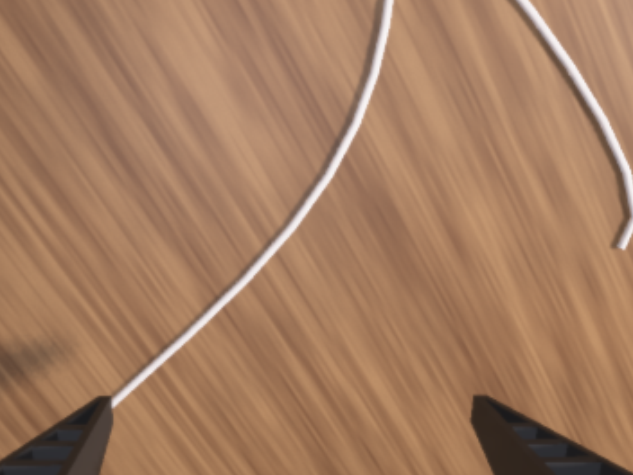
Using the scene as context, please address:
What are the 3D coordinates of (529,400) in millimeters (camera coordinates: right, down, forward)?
(91, 70, 295)

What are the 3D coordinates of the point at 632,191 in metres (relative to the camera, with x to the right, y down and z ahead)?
(0.120, -0.017, 0.269)

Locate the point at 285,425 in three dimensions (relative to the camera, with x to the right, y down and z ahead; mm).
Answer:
(-13, 79, 282)

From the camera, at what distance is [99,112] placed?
23.4 cm

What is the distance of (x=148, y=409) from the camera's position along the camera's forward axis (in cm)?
27.1

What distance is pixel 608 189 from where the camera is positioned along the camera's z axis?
27.1cm

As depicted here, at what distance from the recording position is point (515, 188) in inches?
10.45

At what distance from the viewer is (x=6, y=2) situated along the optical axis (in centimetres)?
22.0

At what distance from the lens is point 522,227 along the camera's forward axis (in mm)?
271

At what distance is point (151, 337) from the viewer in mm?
262

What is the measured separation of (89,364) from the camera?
0.262 m

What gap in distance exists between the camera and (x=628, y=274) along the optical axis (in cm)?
28.4

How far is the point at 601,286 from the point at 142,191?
18.7cm
